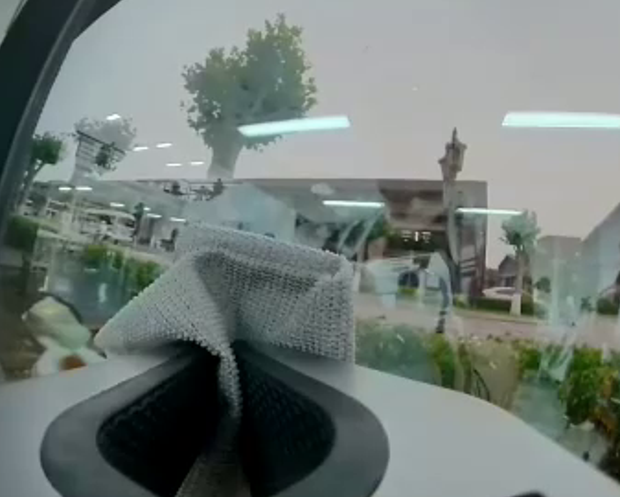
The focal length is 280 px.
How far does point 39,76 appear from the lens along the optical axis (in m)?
0.367

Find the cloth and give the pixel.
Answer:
[241,277]

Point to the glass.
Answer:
(422, 61)

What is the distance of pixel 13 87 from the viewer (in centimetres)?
32.1

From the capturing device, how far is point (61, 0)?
1.124ft

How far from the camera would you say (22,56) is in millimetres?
315

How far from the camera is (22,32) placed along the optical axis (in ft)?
0.956
